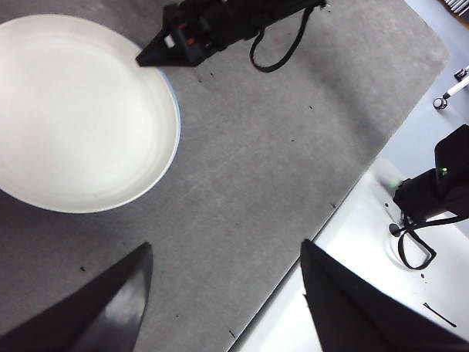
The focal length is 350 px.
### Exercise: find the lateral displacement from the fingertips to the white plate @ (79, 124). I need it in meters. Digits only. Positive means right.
-0.146

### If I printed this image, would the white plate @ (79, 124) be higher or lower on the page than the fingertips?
higher

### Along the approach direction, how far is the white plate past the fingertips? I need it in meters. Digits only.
0.230

